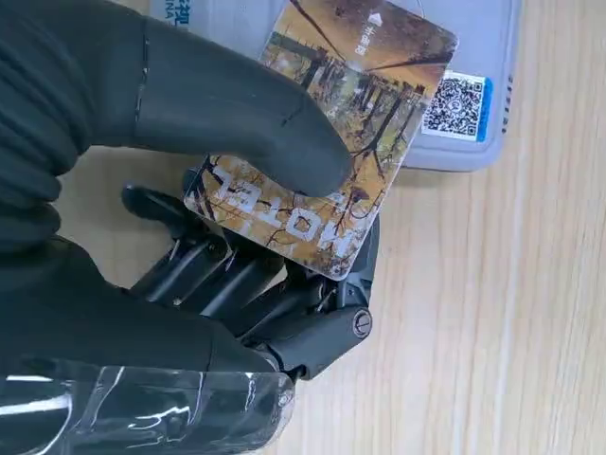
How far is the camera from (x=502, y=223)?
0.734ft

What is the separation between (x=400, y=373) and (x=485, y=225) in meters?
0.097

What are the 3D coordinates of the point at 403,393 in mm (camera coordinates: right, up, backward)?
(58, -96, -230)

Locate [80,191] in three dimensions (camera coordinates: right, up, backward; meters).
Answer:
(-0.106, 0.017, -0.205)

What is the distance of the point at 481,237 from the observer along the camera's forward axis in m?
0.223

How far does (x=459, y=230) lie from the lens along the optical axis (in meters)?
0.220

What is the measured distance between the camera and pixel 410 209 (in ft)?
0.701

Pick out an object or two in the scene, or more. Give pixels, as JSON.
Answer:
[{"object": "pale grey sensor box", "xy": [468, 85]}, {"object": "card", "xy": [334, 122]}]

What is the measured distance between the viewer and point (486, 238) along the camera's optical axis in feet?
0.734

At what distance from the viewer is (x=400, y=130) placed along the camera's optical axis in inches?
4.90

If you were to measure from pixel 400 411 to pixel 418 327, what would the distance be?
0.051m

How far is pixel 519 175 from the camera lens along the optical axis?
0.221 m

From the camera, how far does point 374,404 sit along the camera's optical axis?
228 mm
